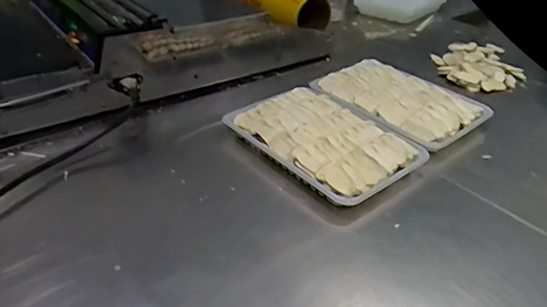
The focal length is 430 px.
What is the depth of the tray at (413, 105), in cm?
65.2
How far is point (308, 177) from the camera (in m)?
0.54
